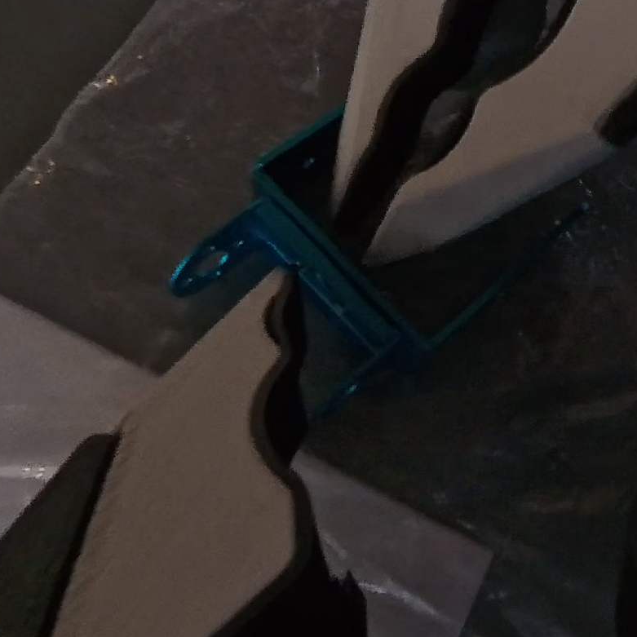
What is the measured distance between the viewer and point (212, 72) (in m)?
0.19

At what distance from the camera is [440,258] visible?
6.82 inches

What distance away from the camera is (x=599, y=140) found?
11.4cm

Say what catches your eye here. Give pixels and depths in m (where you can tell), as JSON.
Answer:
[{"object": "blue metal bracket", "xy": [355, 303], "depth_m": 0.146}, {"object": "clear plastic sheet", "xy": [176, 57]}]

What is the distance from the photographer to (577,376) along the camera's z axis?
0.16m

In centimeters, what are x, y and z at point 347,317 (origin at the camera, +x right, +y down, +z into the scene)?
(0.8, 0.0, 15.0)

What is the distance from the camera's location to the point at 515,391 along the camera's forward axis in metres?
0.16

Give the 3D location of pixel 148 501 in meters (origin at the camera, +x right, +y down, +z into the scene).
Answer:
(-0.019, 0.022, 0.085)

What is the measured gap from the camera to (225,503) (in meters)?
0.08

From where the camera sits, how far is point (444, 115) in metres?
0.18

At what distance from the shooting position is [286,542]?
2.97 inches
